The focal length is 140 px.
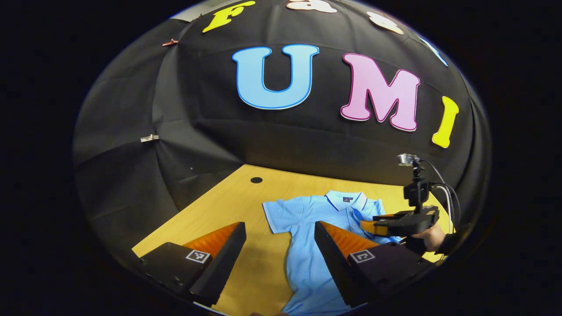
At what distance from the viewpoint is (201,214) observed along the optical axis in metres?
0.364

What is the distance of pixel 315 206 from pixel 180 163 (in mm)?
672

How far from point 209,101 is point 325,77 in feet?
1.623

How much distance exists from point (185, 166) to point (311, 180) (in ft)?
2.090

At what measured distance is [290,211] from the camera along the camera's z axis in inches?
16.51

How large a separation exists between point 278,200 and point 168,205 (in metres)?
0.612

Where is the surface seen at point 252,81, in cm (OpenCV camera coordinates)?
(-10.1, -33.6, 44.0)

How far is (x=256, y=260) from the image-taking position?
0.243 metres

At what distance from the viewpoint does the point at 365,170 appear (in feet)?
1.751

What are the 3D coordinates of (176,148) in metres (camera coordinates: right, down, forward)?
(-0.519, -0.072, 0.567)

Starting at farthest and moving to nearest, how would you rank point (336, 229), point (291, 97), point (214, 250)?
point (291, 97)
point (336, 229)
point (214, 250)

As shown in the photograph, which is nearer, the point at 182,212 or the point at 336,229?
the point at 336,229

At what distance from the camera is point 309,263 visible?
9.06 inches

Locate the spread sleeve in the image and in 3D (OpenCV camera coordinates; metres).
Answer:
(279, 210), at (-0.001, 0.181, 0.421)

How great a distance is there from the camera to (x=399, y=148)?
0.423 metres

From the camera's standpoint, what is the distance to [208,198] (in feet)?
1.471

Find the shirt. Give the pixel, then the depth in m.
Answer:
[307, 237], 0.311 m

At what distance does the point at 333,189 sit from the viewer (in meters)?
0.539

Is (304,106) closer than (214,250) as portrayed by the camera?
No
